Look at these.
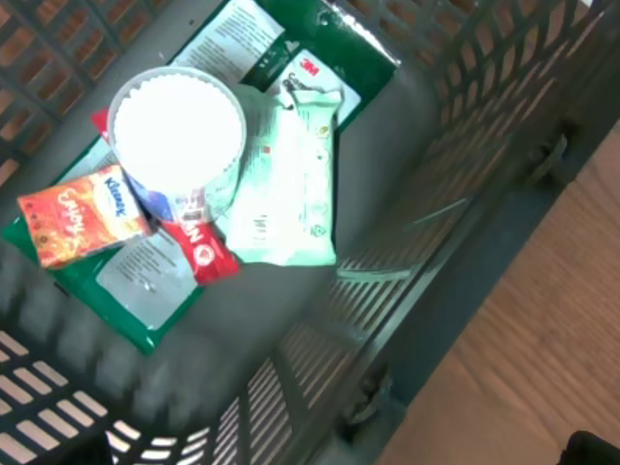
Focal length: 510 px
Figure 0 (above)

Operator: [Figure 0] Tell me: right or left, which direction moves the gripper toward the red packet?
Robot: left
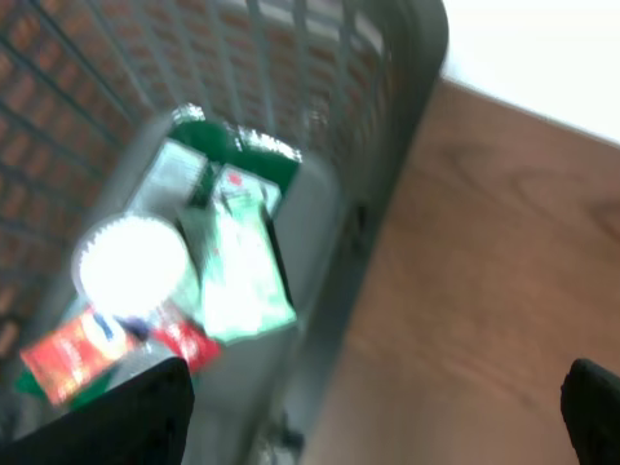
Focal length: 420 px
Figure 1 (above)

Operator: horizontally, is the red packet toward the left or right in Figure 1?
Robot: left
